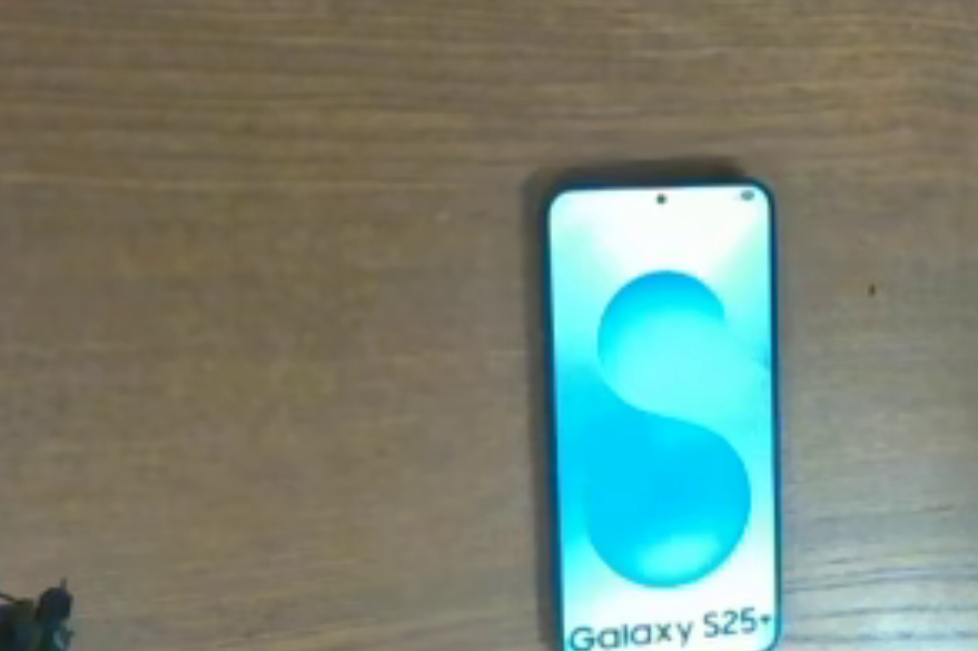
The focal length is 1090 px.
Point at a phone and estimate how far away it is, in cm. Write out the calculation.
Location: (662, 252)
Opposite edges: (557, 430), (777, 424)
Size in pixels = √((777 - 557)² + (430 - 424)²) = 220 px
Real size ≈ 7.2 cm
Depth = focal length × real size / size in pixels = 1090 × 7.2 / 220 = 35.7 cm
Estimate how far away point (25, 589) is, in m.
0.317
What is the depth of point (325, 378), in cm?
33.2
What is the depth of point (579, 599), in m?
0.347
